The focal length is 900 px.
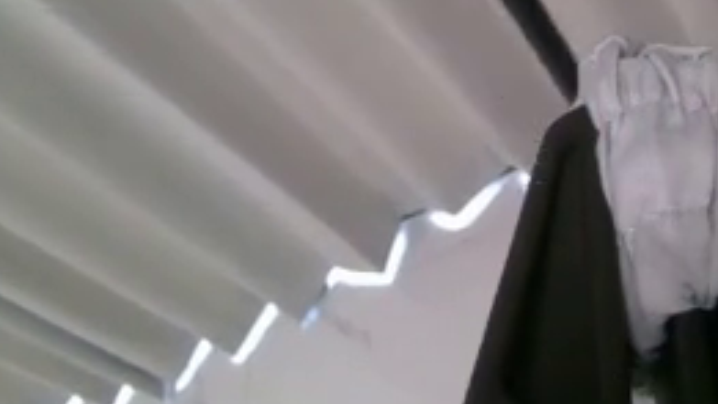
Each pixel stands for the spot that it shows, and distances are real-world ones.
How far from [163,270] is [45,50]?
0.501 metres

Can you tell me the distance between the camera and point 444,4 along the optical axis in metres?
1.388

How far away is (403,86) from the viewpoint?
150.0 cm

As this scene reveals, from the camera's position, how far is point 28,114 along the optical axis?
1460 millimetres

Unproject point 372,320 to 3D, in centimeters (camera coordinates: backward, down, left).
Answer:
(-173.9, 22.5, -3.7)

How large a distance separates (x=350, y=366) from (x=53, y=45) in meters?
0.756

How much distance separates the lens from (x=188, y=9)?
137.5 centimetres

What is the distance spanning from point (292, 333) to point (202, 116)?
542 millimetres

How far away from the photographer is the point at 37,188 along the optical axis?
5.145 feet

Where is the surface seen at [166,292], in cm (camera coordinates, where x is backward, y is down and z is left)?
(-178.2, 16.8, 34.4)

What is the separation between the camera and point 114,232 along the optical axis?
165.8cm

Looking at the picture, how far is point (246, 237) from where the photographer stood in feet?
5.636

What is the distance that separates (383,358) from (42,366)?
700mm

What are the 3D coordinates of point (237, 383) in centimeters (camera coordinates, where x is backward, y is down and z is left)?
(-186.6, 35.9, 22.4)

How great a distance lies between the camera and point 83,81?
1.438 metres

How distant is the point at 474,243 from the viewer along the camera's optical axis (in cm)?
168.0
